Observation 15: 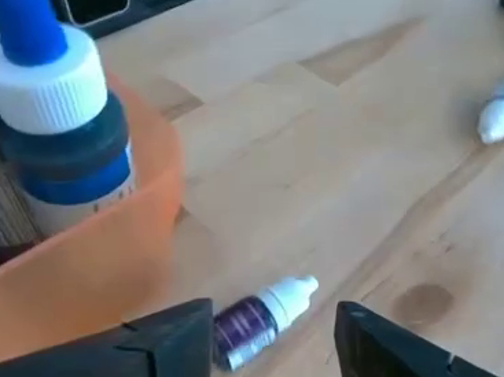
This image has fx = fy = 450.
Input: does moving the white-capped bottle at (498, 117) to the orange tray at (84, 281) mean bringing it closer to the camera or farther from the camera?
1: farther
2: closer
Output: 2
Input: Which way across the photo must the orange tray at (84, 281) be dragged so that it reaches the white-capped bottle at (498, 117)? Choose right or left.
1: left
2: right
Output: 2
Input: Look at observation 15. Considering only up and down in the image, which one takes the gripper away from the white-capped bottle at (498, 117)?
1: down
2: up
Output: 1
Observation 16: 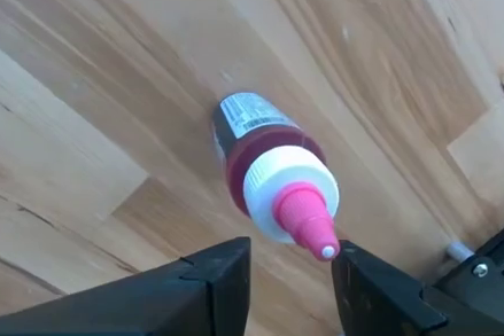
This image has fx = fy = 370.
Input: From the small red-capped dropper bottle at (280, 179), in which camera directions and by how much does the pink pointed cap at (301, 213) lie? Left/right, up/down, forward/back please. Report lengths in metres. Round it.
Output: 0.00 m right / 0.01 m down / 0.01 m back.
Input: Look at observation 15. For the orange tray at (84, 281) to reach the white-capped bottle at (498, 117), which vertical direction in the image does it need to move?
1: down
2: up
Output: 2
